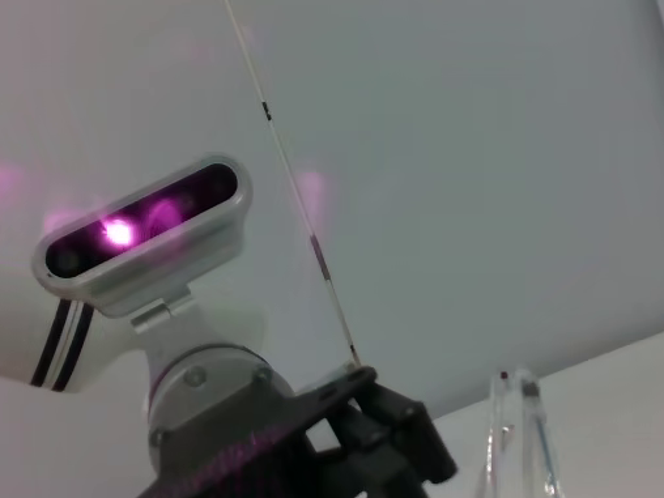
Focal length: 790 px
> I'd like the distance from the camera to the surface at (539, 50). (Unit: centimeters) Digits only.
69.6
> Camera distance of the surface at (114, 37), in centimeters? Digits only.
66.1
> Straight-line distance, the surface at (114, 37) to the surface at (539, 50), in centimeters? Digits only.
36.4
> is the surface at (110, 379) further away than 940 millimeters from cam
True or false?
false
